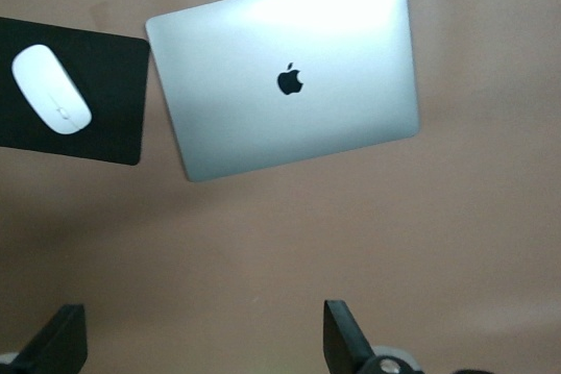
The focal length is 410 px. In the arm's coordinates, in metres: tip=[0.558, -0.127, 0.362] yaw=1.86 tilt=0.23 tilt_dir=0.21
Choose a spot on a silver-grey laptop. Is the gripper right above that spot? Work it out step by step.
Silver-grey laptop: pixel (290, 73)
Going straight down, the gripper lands at: (228, 119)
Error right in the picture ≈ 0.076 m
Error up in the picture ≈ 0.056 m
Picture right, in the arm's axes = (cos(yaw), sin(yaw)) = (cos(1.86), sin(1.86)) = (-0.285, 0.958)
Picture up, in the arm's axes = (-sin(yaw), cos(yaw)) = (-0.958, -0.285)
Move = error right × picture right + error up × picture up = 0.076 × (-0.285, 0.958) + 0.056 × (-0.958, -0.285) = (-0.075, 0.057) m
New position = tip + move = (0.558, -0.127) + (-0.075, 0.057) = (0.483, -0.070) m
Length of the move = √((-0.075)² + 0.057²) = 0.094 m
Lined up (within 0.02 m)? 0.094 ≥ 0.02, so no
